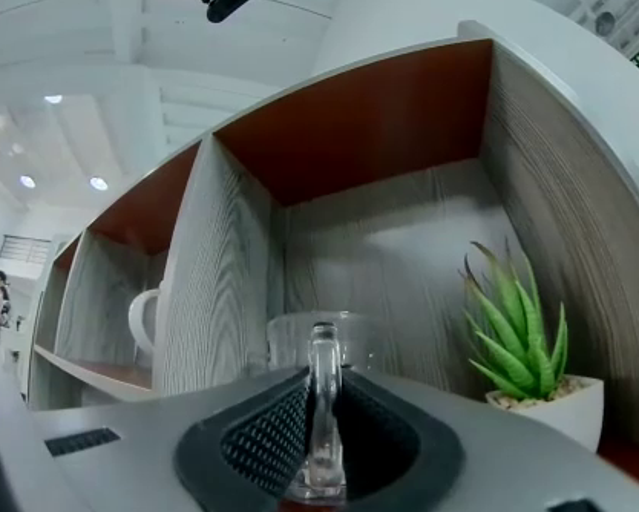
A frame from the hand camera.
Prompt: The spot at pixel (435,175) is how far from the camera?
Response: 226 millimetres

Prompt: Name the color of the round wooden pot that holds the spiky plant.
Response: The pot is white, but it doesn't look wooden.

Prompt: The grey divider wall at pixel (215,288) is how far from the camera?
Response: 162 millimetres

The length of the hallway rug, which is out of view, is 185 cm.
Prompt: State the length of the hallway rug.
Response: 185 cm

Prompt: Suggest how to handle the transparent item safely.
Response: Grip it gently by the handle and keep it upright, since it may be breakable.

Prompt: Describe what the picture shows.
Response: A gripper is closing around the handle of a clear glass cup in a grey wood-grain shelf unit, with a potted succulent to the right and a white handled object in another compartment.

